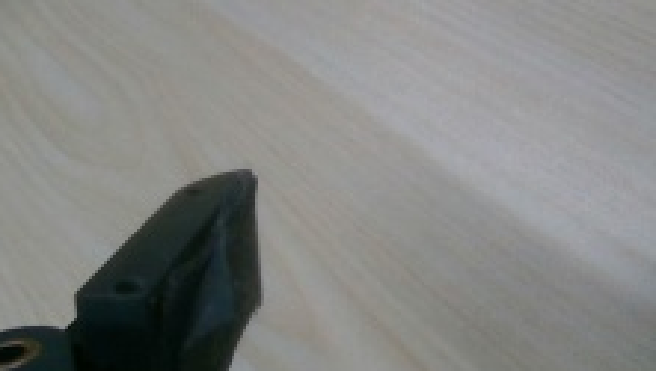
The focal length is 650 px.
Estimate how far from the lens the spot at <559, 120> is.
Around 14.0 cm.
Does the spot at <253, 369> sit beyond the 20 cm mark from the camera? True or false?
False.
Not the pixel distance, the real one: how far is the spot at <140, 203> from the spot at <568, 369>?
Around 12.0 cm.
What's farther from the viewpoint: the spot at <60, 363> or the spot at <34, 197>?
The spot at <34, 197>.
Estimate, in the real 3D scene, the distance from the spot at <60, 363> to the spot at <253, 369>.
Around 8.6 cm.
